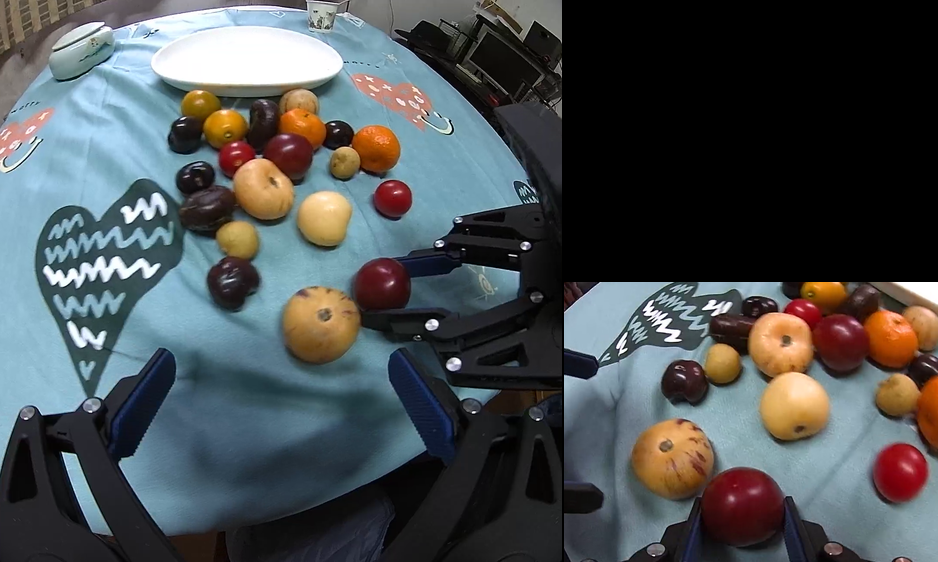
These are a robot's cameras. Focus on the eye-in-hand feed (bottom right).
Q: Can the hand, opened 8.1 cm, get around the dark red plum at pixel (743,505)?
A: yes
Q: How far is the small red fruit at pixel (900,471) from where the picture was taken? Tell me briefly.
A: The depth is 10.2 cm.
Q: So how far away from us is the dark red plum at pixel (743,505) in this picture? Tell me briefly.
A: Maybe 9.7 cm.
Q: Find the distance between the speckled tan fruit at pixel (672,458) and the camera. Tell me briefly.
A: 11.7 cm from the camera.
